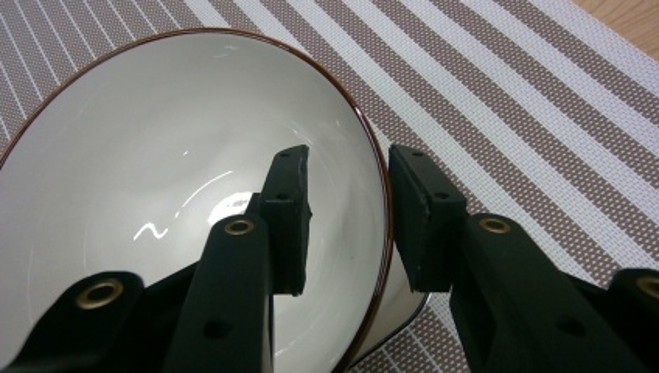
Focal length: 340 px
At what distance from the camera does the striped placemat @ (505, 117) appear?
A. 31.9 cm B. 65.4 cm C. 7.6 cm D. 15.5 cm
D.

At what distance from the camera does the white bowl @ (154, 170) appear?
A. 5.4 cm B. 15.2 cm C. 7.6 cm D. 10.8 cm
B.

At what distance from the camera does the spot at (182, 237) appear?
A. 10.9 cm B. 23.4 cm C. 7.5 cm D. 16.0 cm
D.

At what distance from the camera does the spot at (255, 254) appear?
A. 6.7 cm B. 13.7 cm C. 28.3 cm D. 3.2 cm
A.

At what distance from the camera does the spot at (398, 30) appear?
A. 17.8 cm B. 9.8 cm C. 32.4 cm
A.

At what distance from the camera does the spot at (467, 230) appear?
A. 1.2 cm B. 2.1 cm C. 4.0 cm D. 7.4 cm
D.

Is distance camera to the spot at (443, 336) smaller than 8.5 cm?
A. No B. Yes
A.

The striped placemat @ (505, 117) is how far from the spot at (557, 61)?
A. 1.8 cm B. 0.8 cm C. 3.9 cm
C.

